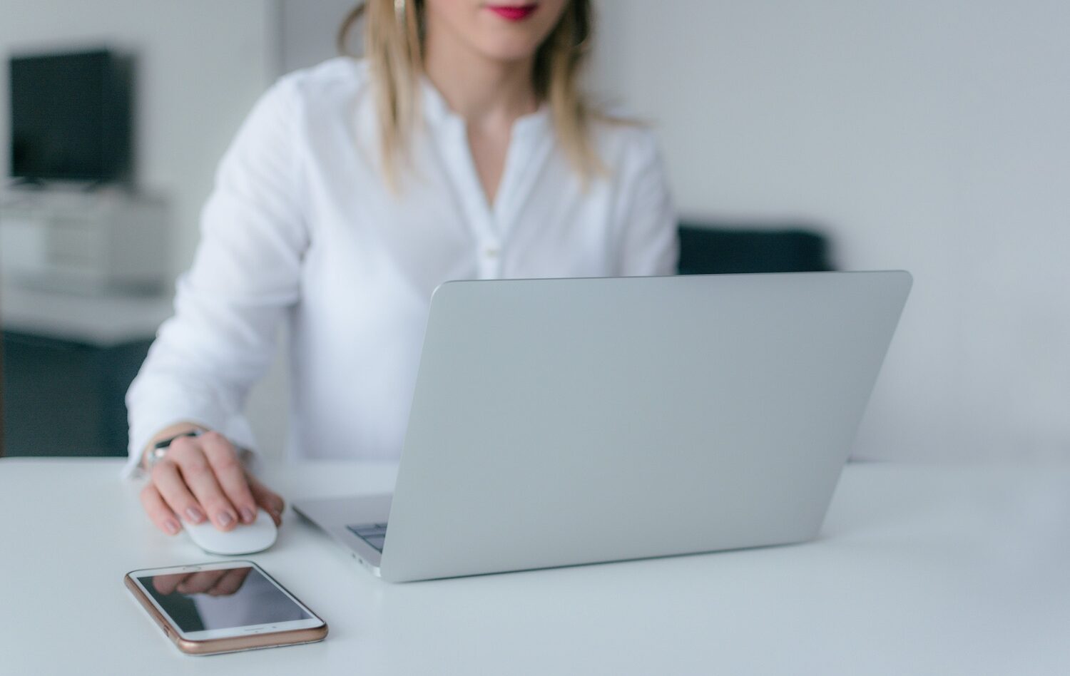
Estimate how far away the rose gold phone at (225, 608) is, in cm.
69.2
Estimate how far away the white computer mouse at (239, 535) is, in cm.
84.1
